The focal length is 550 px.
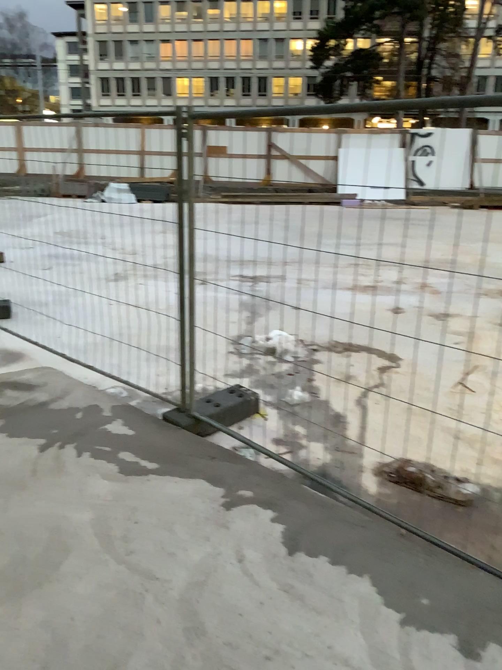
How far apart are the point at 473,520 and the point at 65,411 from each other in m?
2.56

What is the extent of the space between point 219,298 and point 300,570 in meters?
1.54

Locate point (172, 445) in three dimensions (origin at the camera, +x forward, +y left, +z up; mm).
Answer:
(3246, 453, -686)

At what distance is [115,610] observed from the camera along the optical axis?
1.98m

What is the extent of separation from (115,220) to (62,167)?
25.2 inches

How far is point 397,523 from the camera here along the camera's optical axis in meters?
2.48

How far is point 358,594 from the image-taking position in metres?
2.06

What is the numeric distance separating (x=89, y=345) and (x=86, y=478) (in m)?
1.59

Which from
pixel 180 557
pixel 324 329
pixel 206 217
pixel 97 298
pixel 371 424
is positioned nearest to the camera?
pixel 180 557

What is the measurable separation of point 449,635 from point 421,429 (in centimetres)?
184

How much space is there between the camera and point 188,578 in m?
2.13

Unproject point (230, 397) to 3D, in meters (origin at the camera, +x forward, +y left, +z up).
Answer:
(3.41, 0.12, -0.43)

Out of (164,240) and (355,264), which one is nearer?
(355,264)

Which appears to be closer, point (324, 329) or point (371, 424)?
point (324, 329)

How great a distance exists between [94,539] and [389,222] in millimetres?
1816

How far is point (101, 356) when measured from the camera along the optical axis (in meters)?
4.19

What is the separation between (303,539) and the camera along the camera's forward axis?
237 cm

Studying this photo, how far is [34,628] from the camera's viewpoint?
6.22ft

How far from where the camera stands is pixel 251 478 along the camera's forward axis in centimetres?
285

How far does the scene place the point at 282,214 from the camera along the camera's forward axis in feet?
8.83

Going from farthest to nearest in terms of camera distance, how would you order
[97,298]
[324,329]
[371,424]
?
[97,298] > [371,424] > [324,329]

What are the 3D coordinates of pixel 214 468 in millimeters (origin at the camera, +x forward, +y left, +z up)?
(2967, 190, -752)

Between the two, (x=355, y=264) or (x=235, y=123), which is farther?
(x=235, y=123)
